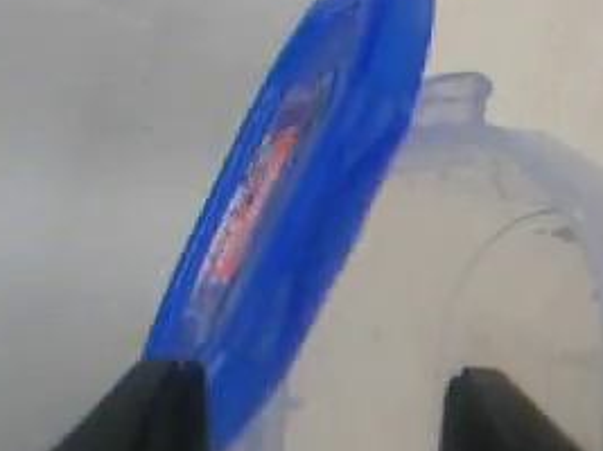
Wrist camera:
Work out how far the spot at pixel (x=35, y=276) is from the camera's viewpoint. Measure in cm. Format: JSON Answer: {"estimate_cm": 49.0}
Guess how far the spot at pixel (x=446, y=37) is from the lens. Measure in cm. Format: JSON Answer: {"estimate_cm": 47.4}
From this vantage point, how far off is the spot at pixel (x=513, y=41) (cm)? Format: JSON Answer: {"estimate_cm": 42.9}
